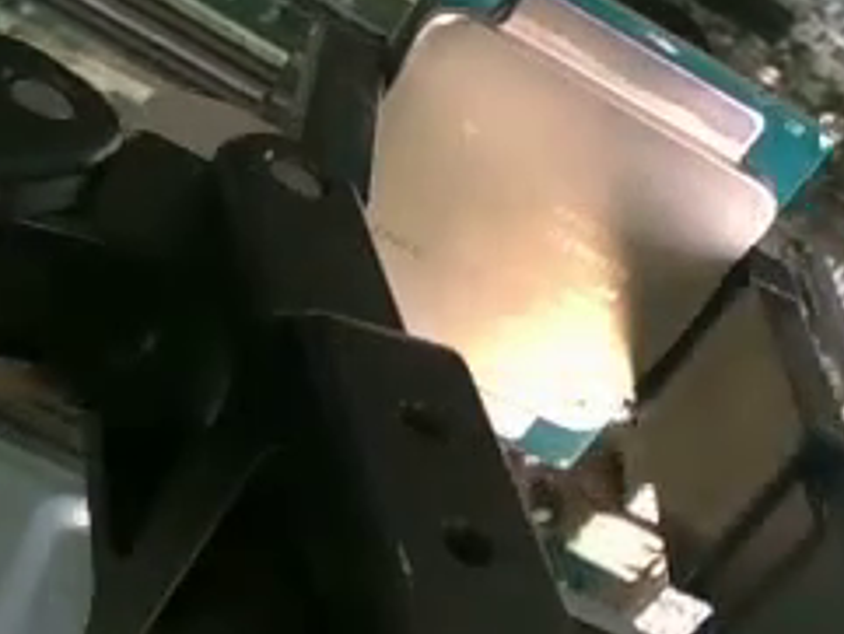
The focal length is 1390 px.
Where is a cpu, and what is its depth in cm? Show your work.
Pixel: (548, 204)
Edge pixels: (376, 110), (697, 303)
Span in pixels = √((697 - 376)² + (303 - 110)²) = 375 px
Real span ≈ 4.0 cm
Depth = focal length · real span / span in pixels = 1390 · 4.0 / 375 = 14.8 cm
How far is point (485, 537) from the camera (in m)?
0.08
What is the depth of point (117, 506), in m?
0.10
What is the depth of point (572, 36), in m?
0.13
